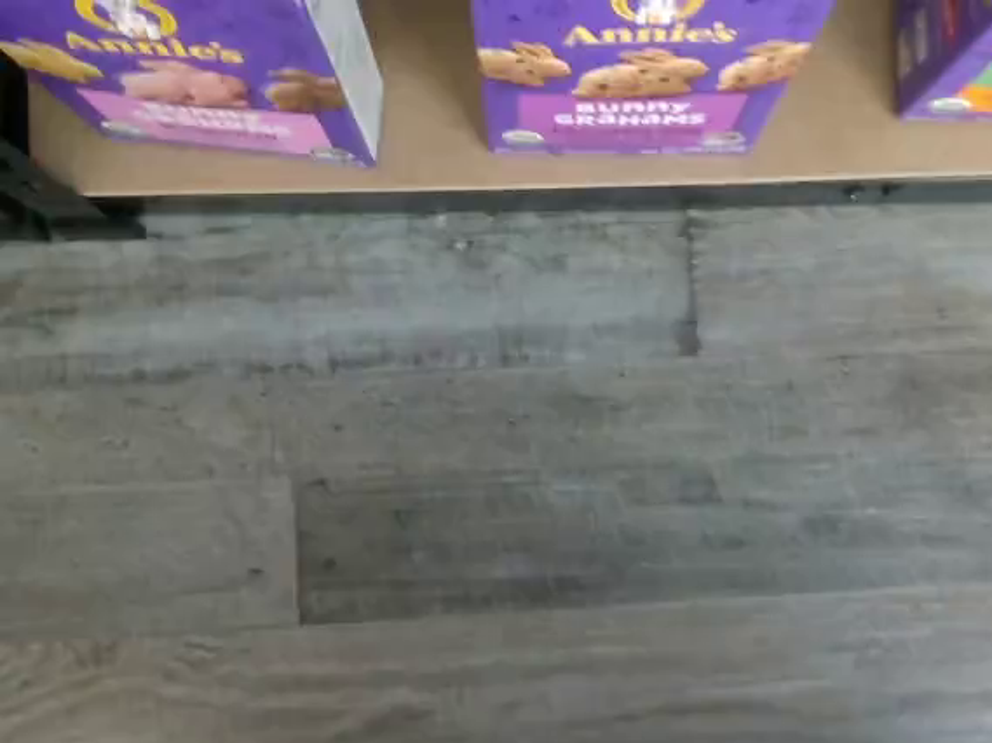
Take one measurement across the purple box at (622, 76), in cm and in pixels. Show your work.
Actual span ≈ 13.3 cm
Edges: (485, 76), (790, 76)
Span in pixels = 790 - 485 = 305 px
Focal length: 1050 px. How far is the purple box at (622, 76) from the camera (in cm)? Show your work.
Distance from the camera = focal length * actual span / span in pixels = 1050 * 13.3 / 305 = 45.8 cm
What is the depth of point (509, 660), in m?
0.60
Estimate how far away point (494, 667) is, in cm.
60.3
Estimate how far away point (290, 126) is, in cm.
48.8
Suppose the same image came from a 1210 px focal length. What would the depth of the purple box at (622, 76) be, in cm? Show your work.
Distance from the camera = focal length * actual span / span in pixels = 1210 * 13.3 / 305 = 52.8 cm
